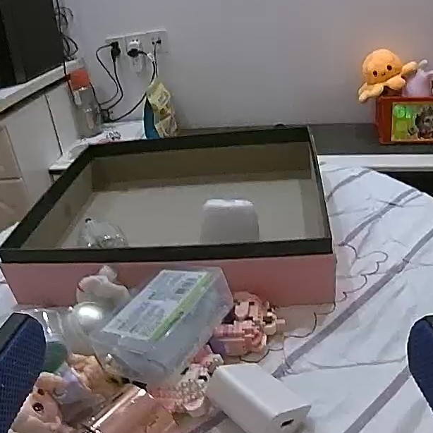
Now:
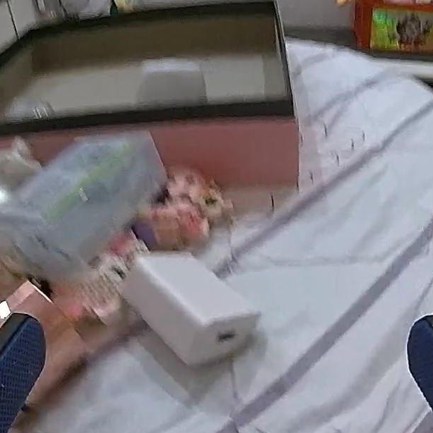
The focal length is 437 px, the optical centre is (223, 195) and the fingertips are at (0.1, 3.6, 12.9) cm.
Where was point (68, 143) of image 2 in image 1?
[149, 272]
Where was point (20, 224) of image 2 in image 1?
[122, 341]
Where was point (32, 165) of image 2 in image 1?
[118, 288]
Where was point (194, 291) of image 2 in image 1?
[263, 390]
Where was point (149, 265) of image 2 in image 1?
[227, 372]
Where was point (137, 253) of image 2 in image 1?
[215, 363]
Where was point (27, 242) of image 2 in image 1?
[129, 356]
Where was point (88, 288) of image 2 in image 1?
[180, 390]
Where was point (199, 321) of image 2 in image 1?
[269, 412]
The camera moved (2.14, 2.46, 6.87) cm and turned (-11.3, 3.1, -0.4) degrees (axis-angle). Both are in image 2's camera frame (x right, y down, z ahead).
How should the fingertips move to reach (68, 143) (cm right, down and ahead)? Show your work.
In image 1: (149, 272)
Lens distortion: too large to triangulate
Estimated depth: about 25.8 cm
Right of the camera: about -9.6 cm
Down from the camera: about -3.2 cm
Offset = (right, down, depth) - fingertips = (-9.6, -3.2, 25.8) - (0.1, 3.6, 12.9) = (-9.7, -6.8, 12.9) cm
Would closing now pinch that exact spot? no
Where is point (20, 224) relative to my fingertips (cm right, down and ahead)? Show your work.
In image 1: (122, 341)
Lens distortion: too large to triangulate
Estimated depth: about 18.6 cm
Right of the camera: about -9.4 cm
Down from the camera: about 1.3 cm
Offset = (right, down, depth) - fingertips = (-9.4, 1.3, 18.6) - (0.1, 3.6, 12.9) = (-9.5, -2.3, 5.7) cm
Would closing now pinch that exact spot? no
